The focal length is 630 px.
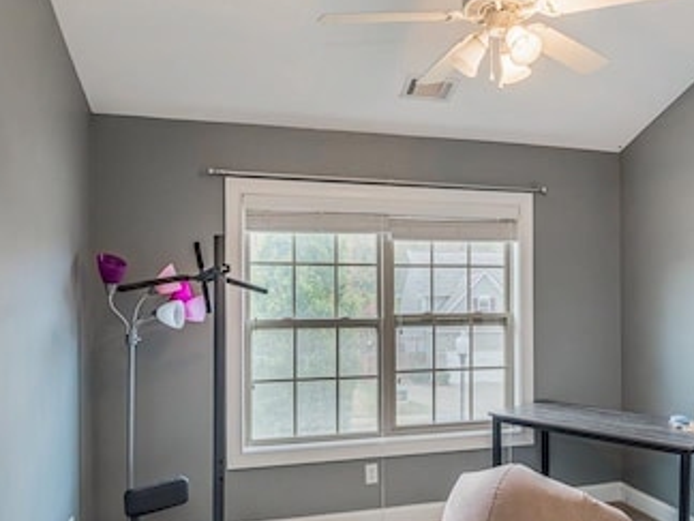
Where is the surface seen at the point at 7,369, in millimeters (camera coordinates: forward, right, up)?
(2284, -1126, -377)

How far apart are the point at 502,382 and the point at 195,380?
1.90 metres

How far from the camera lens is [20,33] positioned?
249 cm

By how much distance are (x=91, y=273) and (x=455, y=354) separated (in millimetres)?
2145

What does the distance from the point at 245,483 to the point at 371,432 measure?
784 millimetres

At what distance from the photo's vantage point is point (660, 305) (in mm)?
3696

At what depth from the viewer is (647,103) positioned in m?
3.62

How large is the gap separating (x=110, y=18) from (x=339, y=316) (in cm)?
191

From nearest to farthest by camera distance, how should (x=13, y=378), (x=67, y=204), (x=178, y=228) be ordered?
(x=13, y=378) < (x=67, y=204) < (x=178, y=228)

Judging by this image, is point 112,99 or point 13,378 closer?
point 13,378

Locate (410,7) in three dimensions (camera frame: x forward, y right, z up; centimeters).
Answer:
(286, 30, 111)

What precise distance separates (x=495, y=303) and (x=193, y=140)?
2.08 m

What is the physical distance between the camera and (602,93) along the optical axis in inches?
139

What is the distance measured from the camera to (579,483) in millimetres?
3947

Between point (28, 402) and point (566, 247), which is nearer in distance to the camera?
point (28, 402)

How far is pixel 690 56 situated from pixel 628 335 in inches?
70.1

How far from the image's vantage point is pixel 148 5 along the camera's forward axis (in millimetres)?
2913

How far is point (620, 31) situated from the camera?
2998 mm

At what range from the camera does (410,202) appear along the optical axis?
3892 mm

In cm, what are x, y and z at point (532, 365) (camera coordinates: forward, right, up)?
(397, 122, -69)

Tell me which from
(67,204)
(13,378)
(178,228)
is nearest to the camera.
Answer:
(13,378)

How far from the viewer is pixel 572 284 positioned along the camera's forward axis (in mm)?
4066

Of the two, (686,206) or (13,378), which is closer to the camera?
(13,378)
